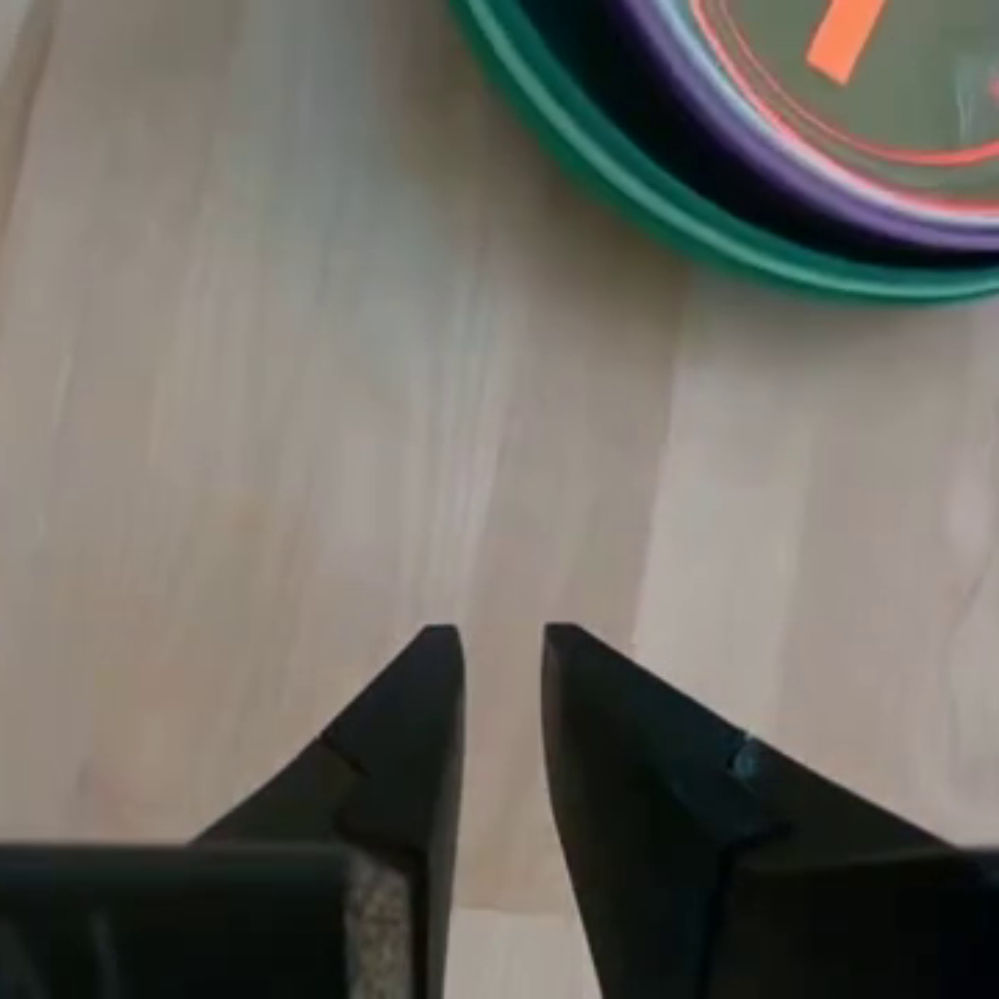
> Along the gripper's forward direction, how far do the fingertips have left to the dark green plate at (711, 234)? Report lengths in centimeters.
Roughly 12.6 cm.
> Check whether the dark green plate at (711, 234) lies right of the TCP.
Yes.
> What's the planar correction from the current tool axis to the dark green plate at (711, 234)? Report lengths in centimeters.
6.1 cm right, then 4.2 cm up.
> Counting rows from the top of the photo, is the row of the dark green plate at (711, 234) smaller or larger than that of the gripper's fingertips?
Smaller.
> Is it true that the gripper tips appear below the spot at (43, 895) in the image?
No.
